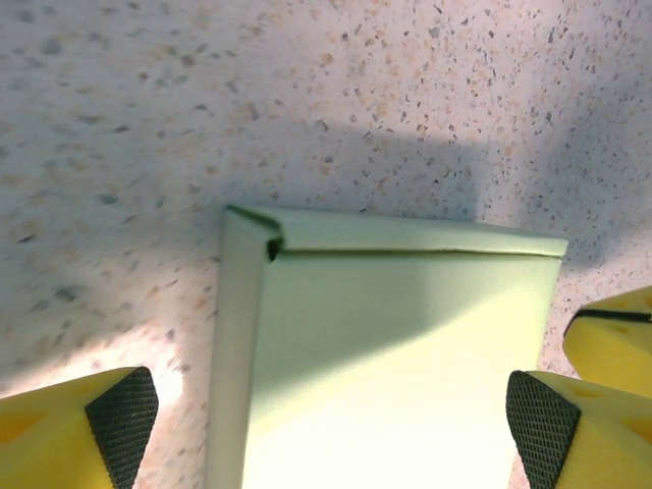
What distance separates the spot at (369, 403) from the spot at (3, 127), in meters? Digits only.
0.108
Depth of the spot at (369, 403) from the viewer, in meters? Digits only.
0.104
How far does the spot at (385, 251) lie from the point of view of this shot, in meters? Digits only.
0.095
